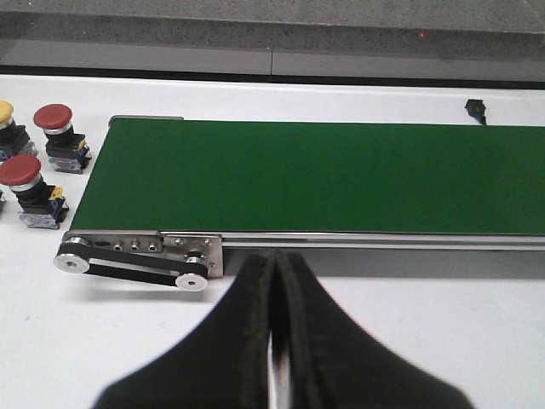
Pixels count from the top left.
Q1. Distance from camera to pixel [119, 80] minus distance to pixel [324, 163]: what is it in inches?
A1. 7.8 in.

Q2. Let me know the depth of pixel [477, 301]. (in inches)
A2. 15.6 in.

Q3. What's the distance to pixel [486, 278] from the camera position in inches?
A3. 16.3 in.

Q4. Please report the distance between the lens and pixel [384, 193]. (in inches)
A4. 15.3 in.

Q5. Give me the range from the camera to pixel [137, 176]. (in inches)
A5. 15.4 in.

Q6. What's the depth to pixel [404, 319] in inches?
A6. 15.0 in.

